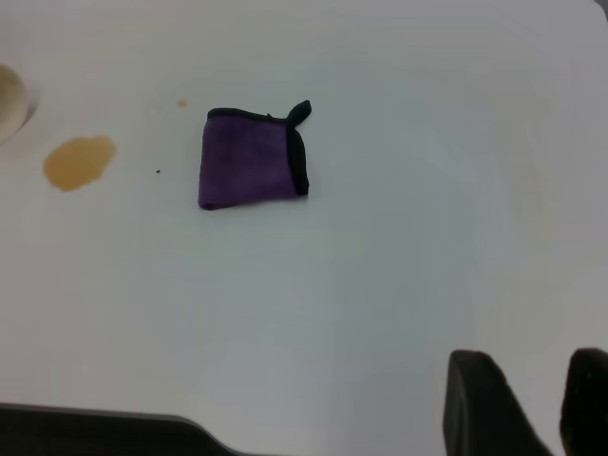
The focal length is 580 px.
The picture puts the rag @ (250, 172) at a depth of 56 centimetres.
The camera sees the stain @ (78, 161) at a depth of 59 centimetres.
Between the spot at pixel (594, 28) and the spot at pixel (154, 417), the one that comes first in depth is the spot at pixel (154, 417).
Measured from the camera, the farther of the spot at pixel (530, 29) and the spot at pixel (80, 176) is the spot at pixel (530, 29).
Measured from the camera, the spot at pixel (538, 241) is 54 centimetres away.
The 3D distance between the stain @ (78, 161) and the rag @ (250, 172) comes to 18 centimetres.
In the real scene, the spot at pixel (594, 28) and the spot at pixel (538, 241) are separated by 33 centimetres, point to point.
The depth of the spot at pixel (130, 104) is 63 centimetres.
